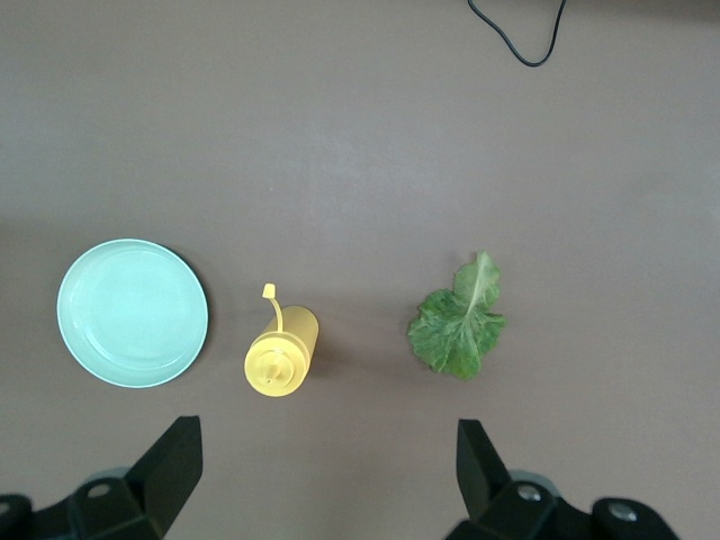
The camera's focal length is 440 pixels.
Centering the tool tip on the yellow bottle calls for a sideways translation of 2.5 inches to the left.
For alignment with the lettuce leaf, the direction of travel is right.
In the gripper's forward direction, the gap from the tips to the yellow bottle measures 9.9 inches.
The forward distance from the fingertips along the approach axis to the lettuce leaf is 15.9 inches.
